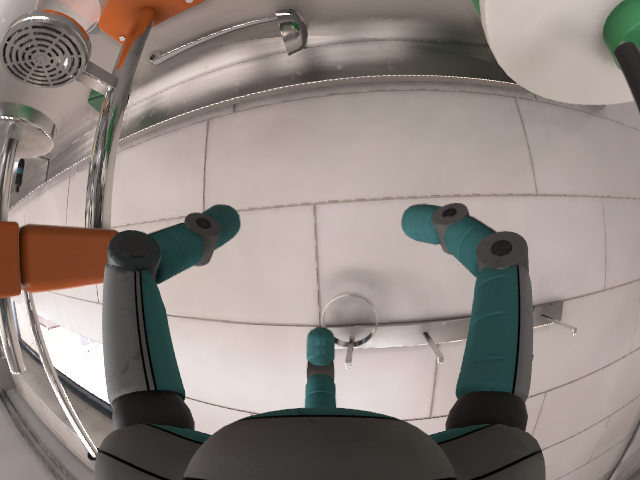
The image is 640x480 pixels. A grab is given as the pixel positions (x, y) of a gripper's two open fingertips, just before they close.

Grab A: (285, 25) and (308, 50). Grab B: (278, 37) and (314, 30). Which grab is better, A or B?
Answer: B

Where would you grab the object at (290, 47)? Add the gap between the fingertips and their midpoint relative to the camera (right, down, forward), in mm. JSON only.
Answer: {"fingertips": [[278, 34], [312, 26]], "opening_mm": 56, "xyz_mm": [-38, -322, 308]}

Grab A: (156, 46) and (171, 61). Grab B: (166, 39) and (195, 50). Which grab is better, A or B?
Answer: B

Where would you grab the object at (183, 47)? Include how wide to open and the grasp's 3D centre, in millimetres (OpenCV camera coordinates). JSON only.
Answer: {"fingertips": [[195, 28], [208, 45]], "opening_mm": 53, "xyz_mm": [-212, -365, 335]}

